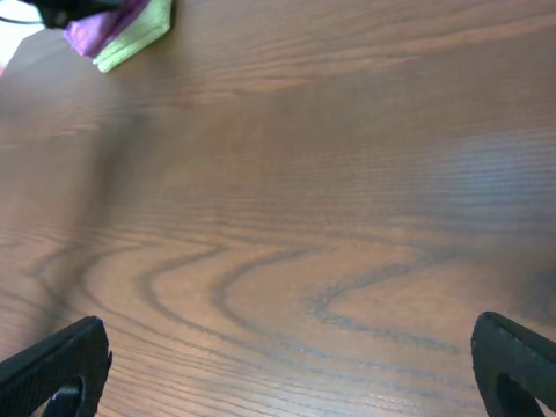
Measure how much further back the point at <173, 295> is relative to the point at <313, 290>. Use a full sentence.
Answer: The depth gap between the point at <313, 290> and the farther point at <173, 295> is 66 millimeters.
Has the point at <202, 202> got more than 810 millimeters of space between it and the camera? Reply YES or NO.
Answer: NO.
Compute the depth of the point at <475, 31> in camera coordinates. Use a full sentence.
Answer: The photo places the point at <475, 31> at a depth of 312 millimeters.
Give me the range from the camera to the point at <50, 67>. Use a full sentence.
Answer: The distance from the camera to the point at <50, 67> is 760 millimeters.
